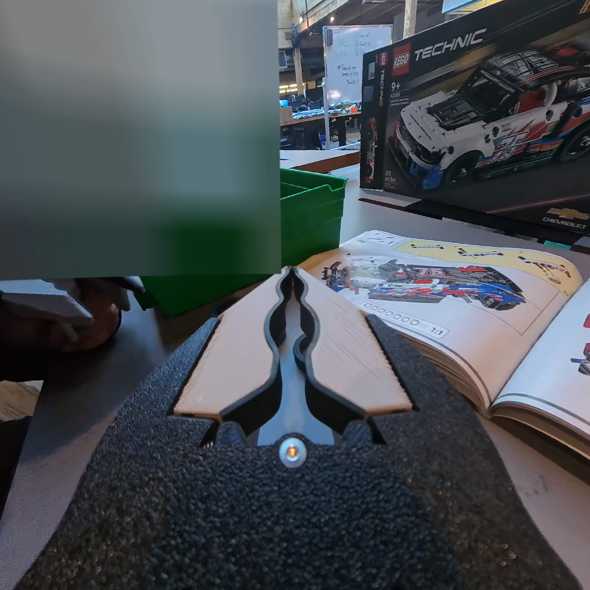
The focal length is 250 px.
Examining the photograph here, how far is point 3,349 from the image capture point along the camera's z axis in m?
0.242

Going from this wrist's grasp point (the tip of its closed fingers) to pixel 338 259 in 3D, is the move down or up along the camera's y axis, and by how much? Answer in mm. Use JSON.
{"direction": "up", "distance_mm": 34}

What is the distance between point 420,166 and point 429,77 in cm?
13.8

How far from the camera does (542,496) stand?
132mm

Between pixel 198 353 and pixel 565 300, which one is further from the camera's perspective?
pixel 565 300

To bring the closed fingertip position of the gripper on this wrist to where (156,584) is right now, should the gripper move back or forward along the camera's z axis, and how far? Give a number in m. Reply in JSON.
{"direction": "back", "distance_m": 0.116}

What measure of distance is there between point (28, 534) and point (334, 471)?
0.224 meters

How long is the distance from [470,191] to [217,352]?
0.526 m

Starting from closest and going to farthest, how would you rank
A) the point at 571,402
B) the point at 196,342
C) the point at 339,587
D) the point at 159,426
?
the point at 339,587, the point at 159,426, the point at 196,342, the point at 571,402

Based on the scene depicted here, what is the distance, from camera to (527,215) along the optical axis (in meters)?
0.375

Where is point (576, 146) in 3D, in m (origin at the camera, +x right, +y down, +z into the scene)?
(0.350, -0.186, 0.308)

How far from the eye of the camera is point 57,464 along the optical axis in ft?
0.591

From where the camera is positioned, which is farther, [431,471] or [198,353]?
[198,353]

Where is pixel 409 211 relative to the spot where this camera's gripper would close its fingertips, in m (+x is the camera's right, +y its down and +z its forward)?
(0.230, -0.153, 0.343)

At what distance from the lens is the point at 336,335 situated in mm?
88

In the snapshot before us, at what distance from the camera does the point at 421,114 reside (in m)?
0.461

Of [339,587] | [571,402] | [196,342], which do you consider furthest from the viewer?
[571,402]

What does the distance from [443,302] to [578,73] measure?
1.107 feet

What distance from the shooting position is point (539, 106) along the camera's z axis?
32.4 cm

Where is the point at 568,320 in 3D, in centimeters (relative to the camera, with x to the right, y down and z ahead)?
(20.4, 1.9, 18.4)

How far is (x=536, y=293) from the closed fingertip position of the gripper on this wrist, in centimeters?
21.4

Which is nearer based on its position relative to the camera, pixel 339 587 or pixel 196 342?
pixel 339 587

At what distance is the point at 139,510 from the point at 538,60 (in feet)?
1.773

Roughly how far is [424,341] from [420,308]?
4.5 cm

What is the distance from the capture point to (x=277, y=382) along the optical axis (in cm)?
7.3

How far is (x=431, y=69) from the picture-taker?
418 millimetres

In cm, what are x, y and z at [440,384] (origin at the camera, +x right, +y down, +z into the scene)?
(4.2, 2.6, 7.1)
